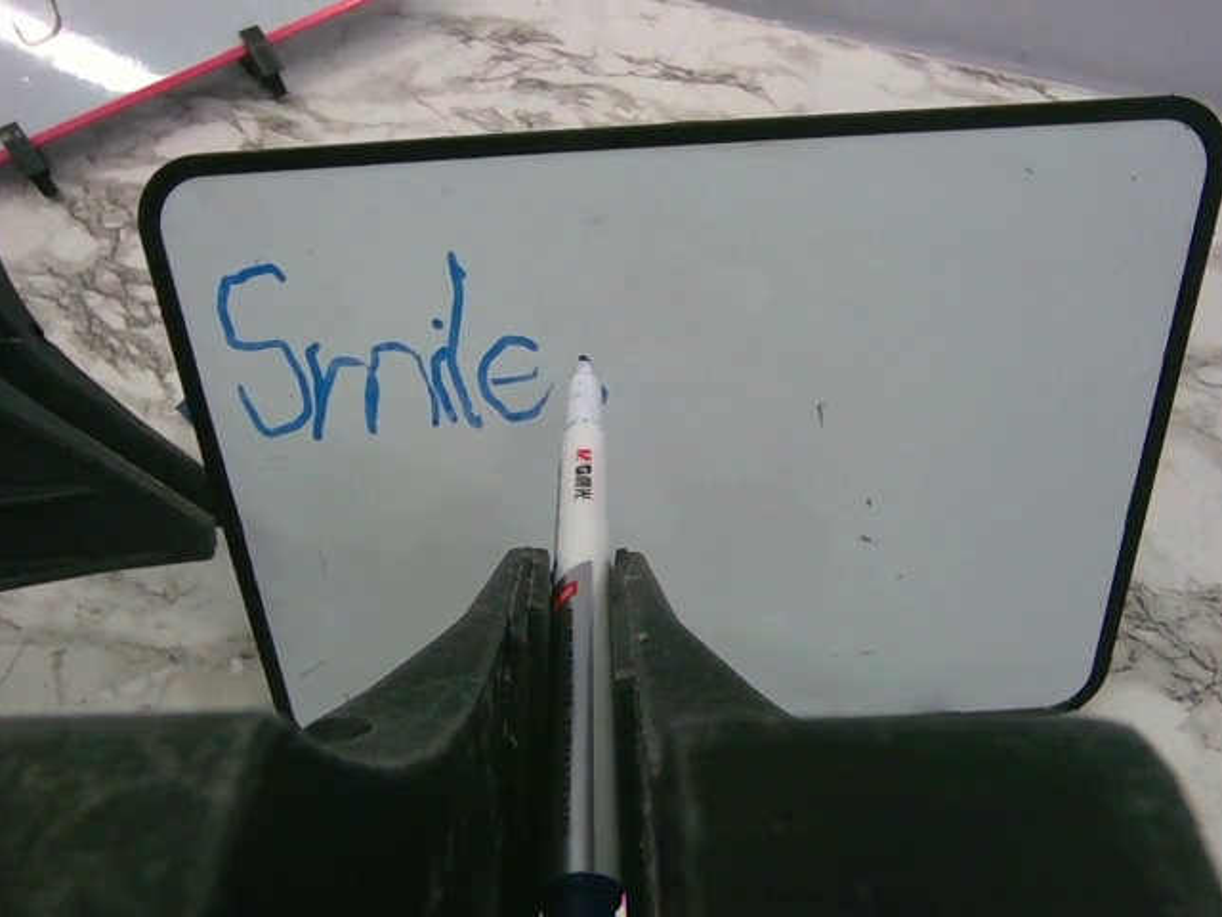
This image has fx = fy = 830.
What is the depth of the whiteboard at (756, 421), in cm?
25.4
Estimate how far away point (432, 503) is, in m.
0.264
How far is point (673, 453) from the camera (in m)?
0.262
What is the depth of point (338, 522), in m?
0.264
